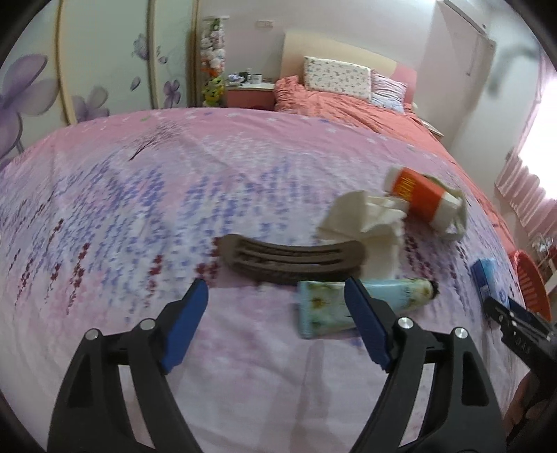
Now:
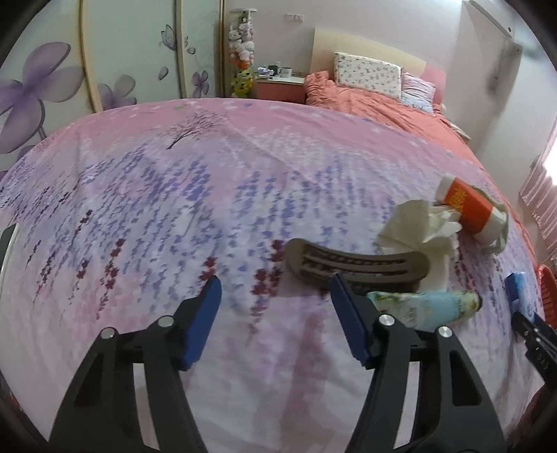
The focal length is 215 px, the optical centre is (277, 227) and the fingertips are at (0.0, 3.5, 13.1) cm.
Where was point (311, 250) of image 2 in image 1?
[245, 245]
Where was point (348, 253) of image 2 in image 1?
[284, 246]
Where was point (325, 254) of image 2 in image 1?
[261, 248]
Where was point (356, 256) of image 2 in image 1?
[292, 248]
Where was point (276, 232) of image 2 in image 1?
[217, 230]
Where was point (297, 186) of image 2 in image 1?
[241, 188]
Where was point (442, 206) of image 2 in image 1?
[390, 196]
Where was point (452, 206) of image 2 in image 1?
[401, 196]
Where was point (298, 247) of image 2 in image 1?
[232, 242]
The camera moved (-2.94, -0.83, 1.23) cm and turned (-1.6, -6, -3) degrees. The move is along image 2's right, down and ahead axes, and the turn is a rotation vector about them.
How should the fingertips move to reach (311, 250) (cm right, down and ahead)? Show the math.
Match in image 1: (245, 245)
Lens distortion: small
Corrected for the turn = (245, 245) rotated by (1.6, 6, 3) degrees = (267, 238)
Parallax in x = 267 - 311 = -44 px
Pixels from centre = 267 - 277 = -10 px
Depth = (focal length * move right - pixels from centre * move ahead) / parallax = (215 * (-2.94) - (-10) * 1.23) / (-44) = (-632.1 - (-12.3)) / (-44) = -619.8 / (-44) = 14.1 cm
Right of the camera = (x - centre x) * depth / focal length = (311 - 277) * 14.1 / 215 = 2.2 cm
Down from the camera = (y - centre y) * depth / focal length = (250 - 227) * 14.1 / 215 = 1.5 cm
From the fingertips = (right, down, depth) - fingertips = (2.2, 1.5, 14.1) - (0.0, 3.5, 13.1) = (2.2, -2.0, 1.0) cm
Between the fingers? maybe
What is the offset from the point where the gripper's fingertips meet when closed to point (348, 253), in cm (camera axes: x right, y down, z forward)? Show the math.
Match in image 1: (284, 246)
Lens distortion: too large to triangulate
Depth ~ 13.8 cm
Right of the camera ~ 4.8 cm
Down from the camera ~ 1.8 cm
From the fingertips = (right, down, depth) - fingertips = (4.8, 1.8, 13.8) - (0.0, 3.5, 13.1) = (4.8, -1.7, 0.7) cm
Between the fingers? maybe
